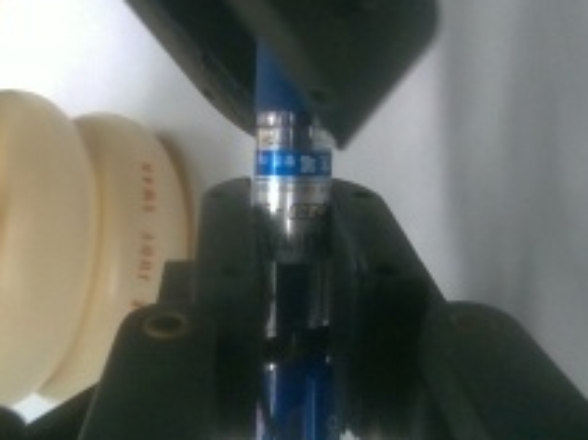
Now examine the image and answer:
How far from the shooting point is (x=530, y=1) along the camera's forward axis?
126 millimetres

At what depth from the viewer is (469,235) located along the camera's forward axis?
0.129 metres

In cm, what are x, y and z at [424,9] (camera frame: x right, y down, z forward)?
(1.5, -2.4, 7.1)

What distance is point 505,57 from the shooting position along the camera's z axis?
0.129m

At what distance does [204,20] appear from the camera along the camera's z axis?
9.8cm

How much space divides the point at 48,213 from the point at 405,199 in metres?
0.092

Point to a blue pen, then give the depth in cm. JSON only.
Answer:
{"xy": [294, 416], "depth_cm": 8.4}

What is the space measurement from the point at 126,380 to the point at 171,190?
13.1 centimetres

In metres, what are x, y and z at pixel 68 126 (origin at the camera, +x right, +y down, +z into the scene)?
(-0.069, -0.029, 0.178)

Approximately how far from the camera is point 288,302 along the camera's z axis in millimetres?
87

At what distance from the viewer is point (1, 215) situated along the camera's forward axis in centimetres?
15.0

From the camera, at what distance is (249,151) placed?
183 millimetres

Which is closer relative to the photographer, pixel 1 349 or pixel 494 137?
pixel 494 137

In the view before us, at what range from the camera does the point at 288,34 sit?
0.209ft

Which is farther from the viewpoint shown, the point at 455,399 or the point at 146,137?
the point at 146,137

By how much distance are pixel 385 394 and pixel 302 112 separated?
38mm

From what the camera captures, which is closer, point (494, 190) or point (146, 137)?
point (494, 190)
